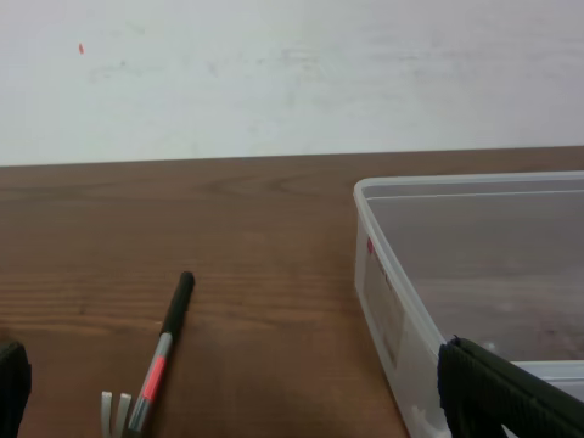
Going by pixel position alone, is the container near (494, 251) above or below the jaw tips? above
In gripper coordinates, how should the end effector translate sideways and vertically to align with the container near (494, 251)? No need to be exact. right: 23 centimetres, down: 11 centimetres
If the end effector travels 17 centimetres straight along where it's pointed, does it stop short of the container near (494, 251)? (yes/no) yes
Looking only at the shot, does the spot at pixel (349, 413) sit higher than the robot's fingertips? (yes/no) no
